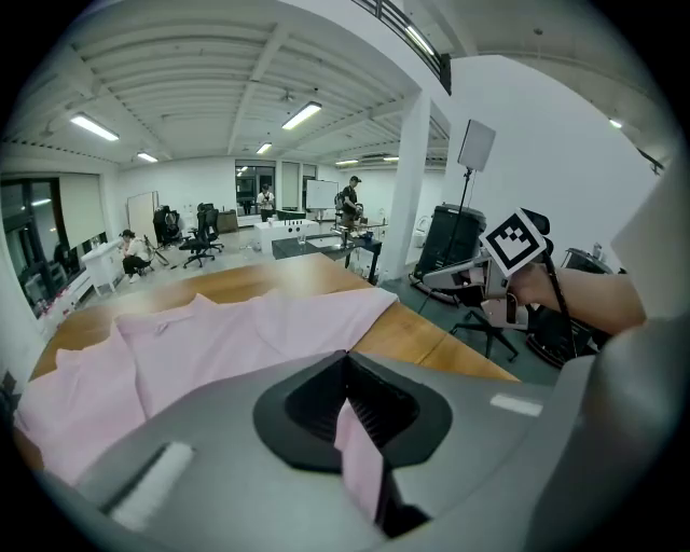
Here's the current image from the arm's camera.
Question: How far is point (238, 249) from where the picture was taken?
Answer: Maybe 355.7 centimeters.

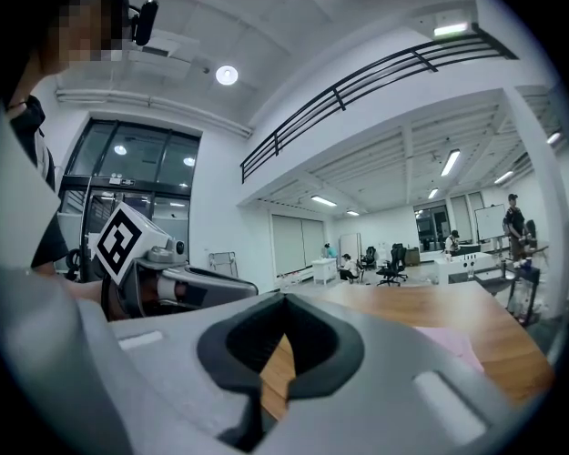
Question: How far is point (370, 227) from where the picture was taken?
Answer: Maybe 581.6 centimeters.

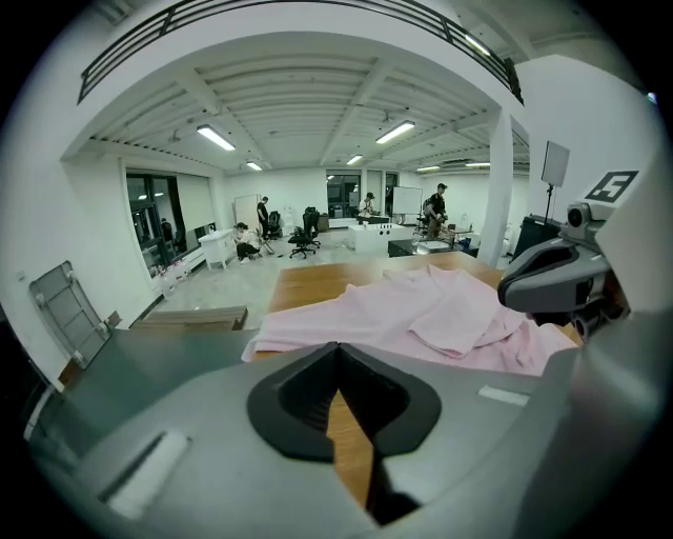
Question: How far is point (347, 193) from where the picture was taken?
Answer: Maybe 549.0 centimeters.

